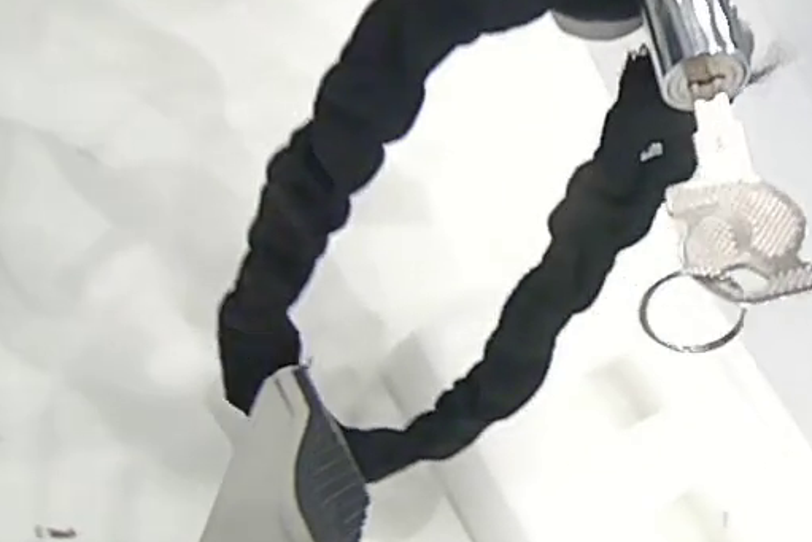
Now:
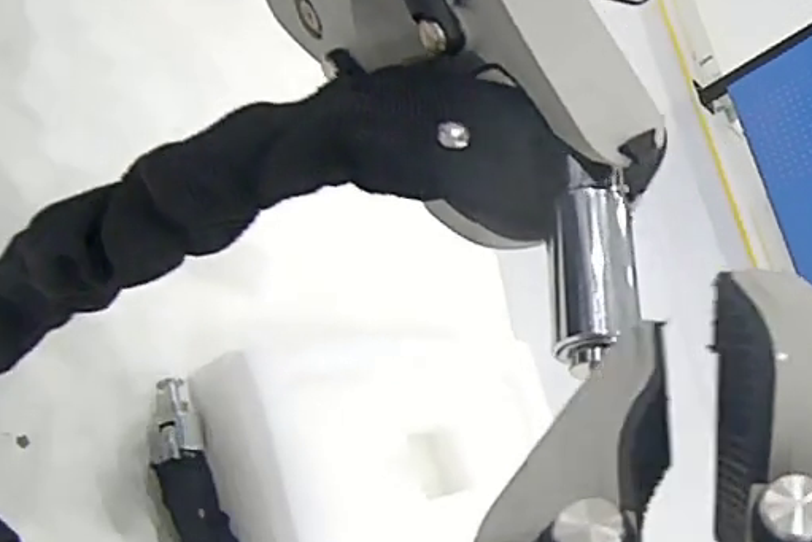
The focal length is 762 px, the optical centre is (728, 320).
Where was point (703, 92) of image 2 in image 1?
out of view
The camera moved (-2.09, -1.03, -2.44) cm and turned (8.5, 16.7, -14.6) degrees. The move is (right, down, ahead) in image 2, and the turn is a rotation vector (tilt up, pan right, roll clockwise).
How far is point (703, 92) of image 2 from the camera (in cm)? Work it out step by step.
In image 1: out of view, so can't triangulate
Estimated depth ≈ 351.5 cm
